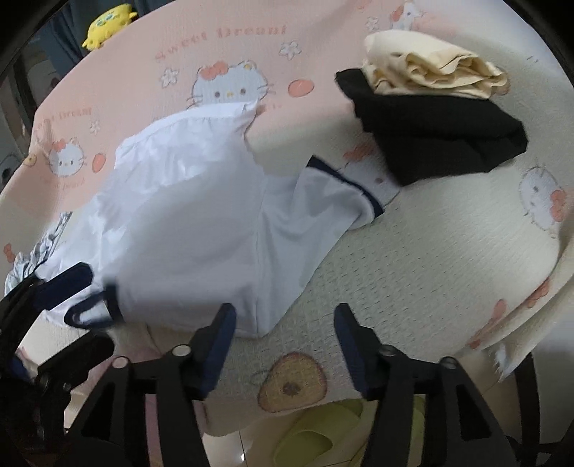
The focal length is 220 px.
range to the folded black garment located at (437, 140)	19.0 cm
camera depth of the spot at (426, 204)	19.8 cm
the spot at (345, 381) vs the spot at (355, 145) closest	the spot at (345, 381)
front-most of the spot at (449, 109), the spot at (168, 176)	the spot at (449, 109)
real distance the folded black garment located at (437, 140) to the spot at (449, 109)	4.6 cm
d(the spot at (168, 176), the spot at (127, 107))	36.3 cm
depth at the spot at (214, 336)	8.3 cm
viewer distance to the spot at (127, 107)	38.6 cm
